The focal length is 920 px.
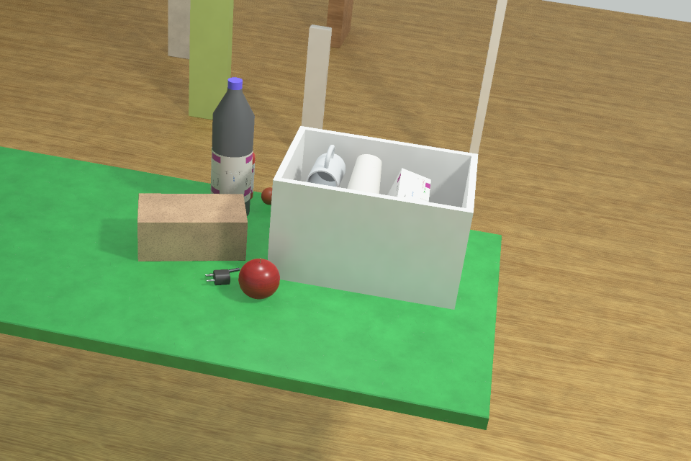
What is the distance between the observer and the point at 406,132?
4.04m

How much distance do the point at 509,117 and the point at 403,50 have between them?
0.90 m

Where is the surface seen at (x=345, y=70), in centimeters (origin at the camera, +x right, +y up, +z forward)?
(0.2, 80.1, 461.9)

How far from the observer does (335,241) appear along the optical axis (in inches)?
70.34

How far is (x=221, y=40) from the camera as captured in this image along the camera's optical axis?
376.0 cm

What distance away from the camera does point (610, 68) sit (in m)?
5.05

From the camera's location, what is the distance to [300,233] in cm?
179.0

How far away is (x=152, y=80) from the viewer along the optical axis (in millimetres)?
4260

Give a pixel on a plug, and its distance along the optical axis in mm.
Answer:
[219, 277], 1798 mm

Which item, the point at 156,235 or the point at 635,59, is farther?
the point at 635,59

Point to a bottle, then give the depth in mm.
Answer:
[232,144], 1934 mm

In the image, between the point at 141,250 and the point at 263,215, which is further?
the point at 263,215

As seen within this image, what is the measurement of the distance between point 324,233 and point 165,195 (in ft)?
1.20

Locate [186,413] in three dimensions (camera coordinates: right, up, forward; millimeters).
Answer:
(-411, -471, 2384)

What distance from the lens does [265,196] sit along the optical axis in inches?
82.02

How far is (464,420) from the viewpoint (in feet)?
5.14

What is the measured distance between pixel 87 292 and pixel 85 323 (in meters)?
0.10

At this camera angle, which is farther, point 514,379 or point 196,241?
point 514,379

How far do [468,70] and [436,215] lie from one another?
125.95 inches
